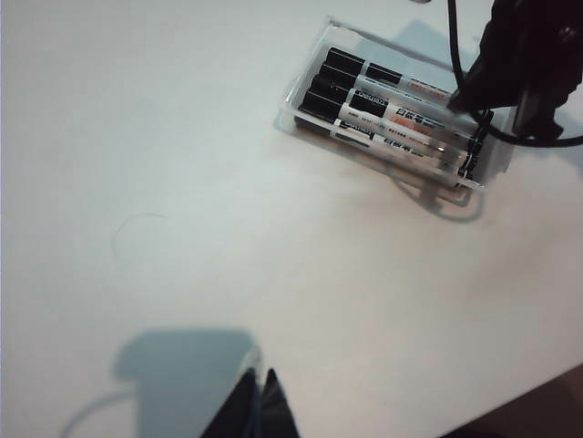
side shift to align with the box located at column 310, row 68 ... 1.5 cm to the right.
the markers located at column 383, row 109 left-right offset from the gripper axis ... 7.3 cm to the right.
Image vertical correction to aim the jaws at the box located at column 310, row 68 ... Up.
